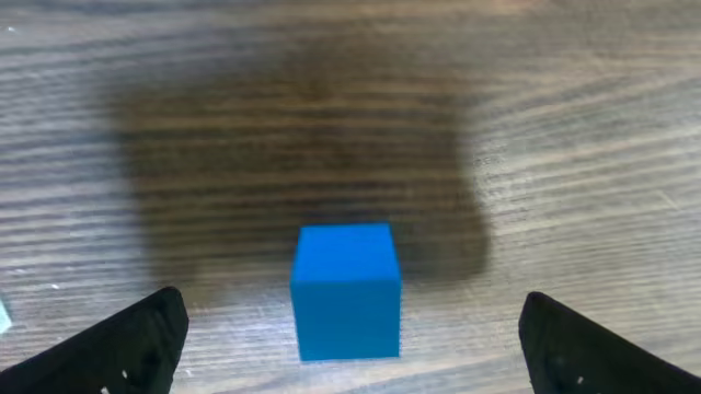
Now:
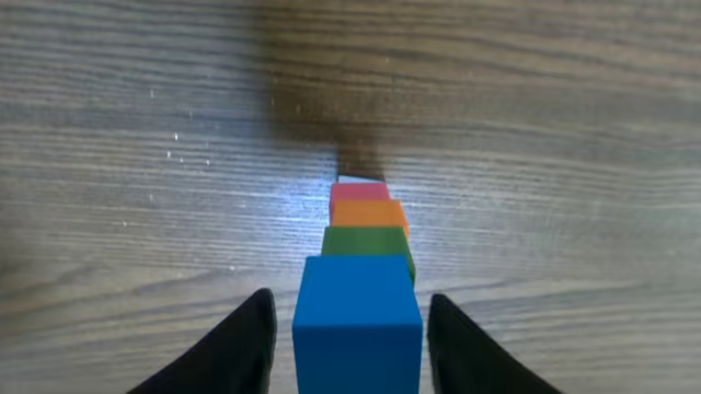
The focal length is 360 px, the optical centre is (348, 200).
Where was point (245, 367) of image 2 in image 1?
on the gripper
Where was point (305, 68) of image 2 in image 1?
out of view
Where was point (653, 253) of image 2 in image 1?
[522, 304]
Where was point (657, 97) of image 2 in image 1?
[436, 19]
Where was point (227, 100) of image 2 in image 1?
out of view
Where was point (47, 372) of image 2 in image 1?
out of view
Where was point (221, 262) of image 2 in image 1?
out of view
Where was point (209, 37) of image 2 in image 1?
out of view
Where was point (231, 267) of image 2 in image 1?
out of view
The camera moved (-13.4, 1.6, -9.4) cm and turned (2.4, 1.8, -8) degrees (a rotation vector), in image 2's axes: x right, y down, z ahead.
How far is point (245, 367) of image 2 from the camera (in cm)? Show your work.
Match in image 1: it moves with the camera, so can't triangulate
Depth by eye ~ 7.7 cm
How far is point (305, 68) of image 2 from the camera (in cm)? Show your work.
Match in image 1: out of view, so can't triangulate
Depth by eye ~ 17.5 cm
